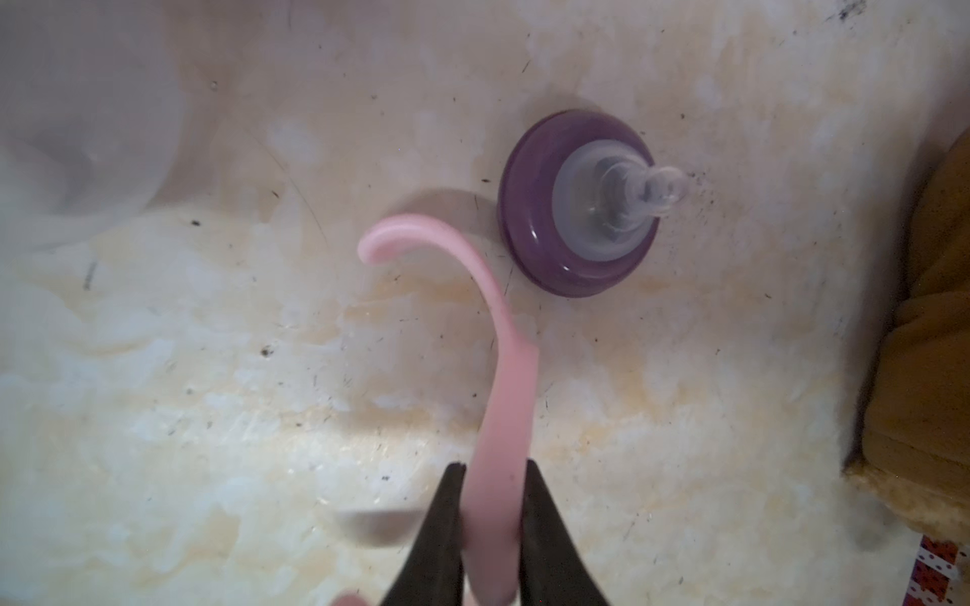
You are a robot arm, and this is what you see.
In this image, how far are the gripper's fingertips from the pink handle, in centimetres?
About 2 cm
